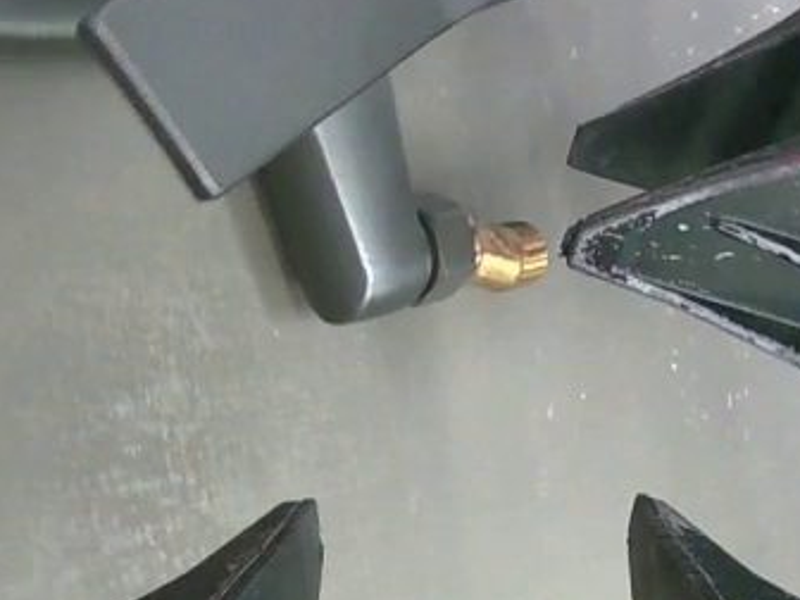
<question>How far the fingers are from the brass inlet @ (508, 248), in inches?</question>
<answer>approx 5.2 in</answer>
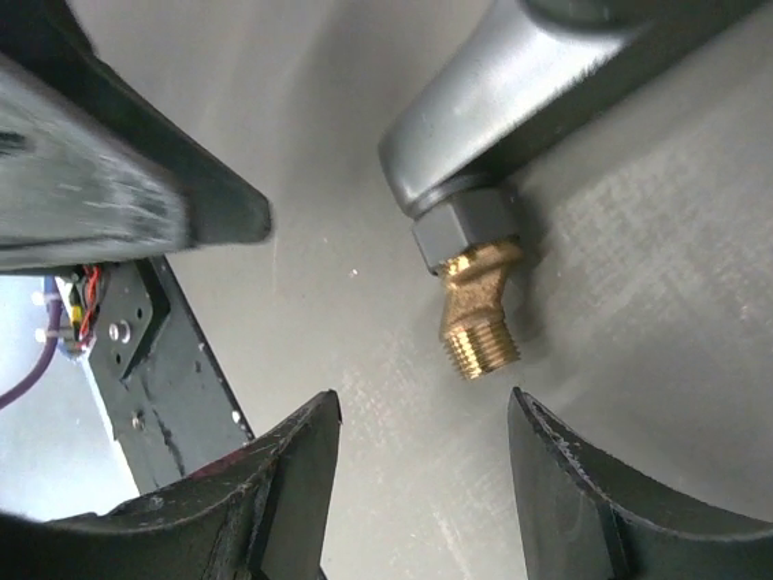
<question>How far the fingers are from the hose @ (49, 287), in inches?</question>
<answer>approx 15.1 in</answer>
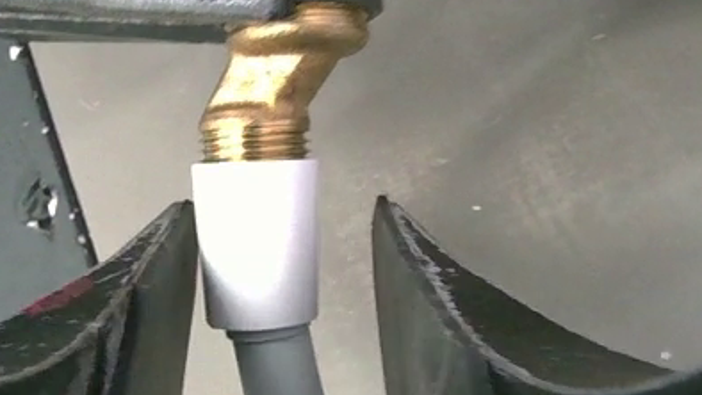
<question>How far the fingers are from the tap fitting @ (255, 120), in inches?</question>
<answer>approx 1.5 in</answer>
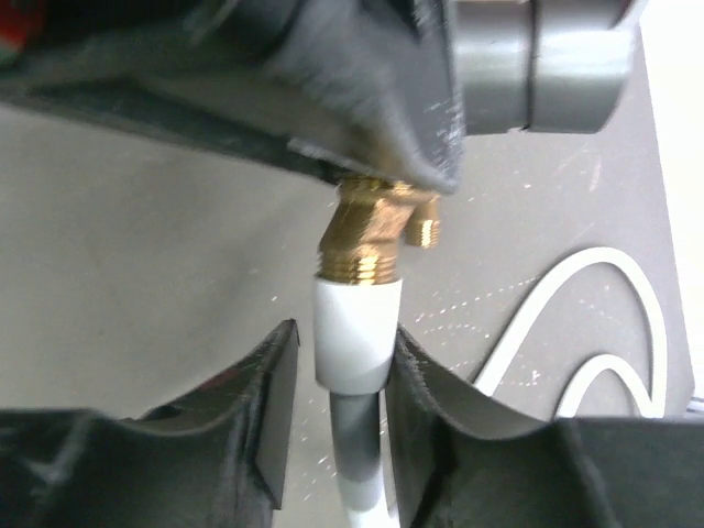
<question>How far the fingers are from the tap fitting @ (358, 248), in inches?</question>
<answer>approx 2.2 in</answer>
